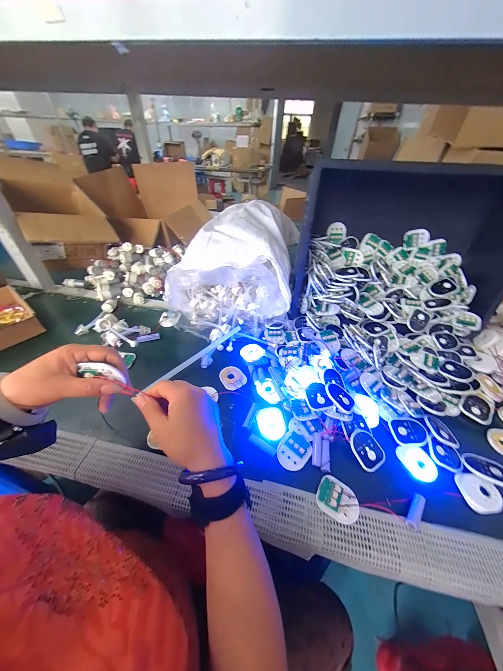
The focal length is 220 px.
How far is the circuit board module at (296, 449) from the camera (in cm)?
36.9
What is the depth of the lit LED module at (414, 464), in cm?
36.6
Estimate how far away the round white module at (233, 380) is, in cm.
47.2
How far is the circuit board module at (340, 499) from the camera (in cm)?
32.2
